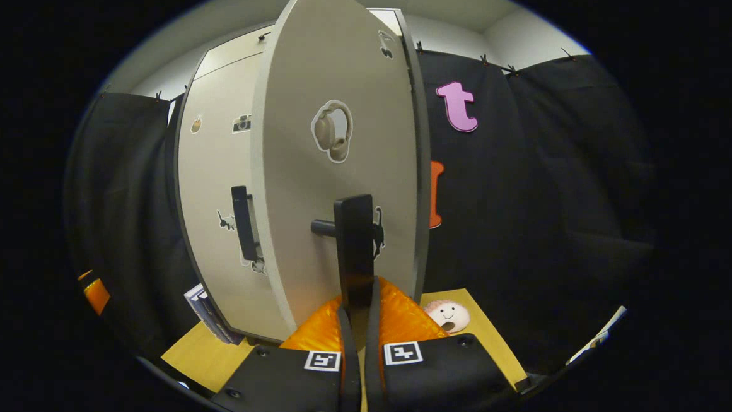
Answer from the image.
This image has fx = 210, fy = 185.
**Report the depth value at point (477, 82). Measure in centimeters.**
Approx. 79.1 centimeters

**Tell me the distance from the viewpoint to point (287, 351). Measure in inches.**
Approx. 2.4 inches

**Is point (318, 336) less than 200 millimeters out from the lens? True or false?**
True

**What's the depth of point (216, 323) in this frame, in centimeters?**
Approx. 30.8 centimeters

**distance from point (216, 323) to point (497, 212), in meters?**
Approx. 1.238 meters

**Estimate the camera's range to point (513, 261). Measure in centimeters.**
Approx. 91.9 centimeters

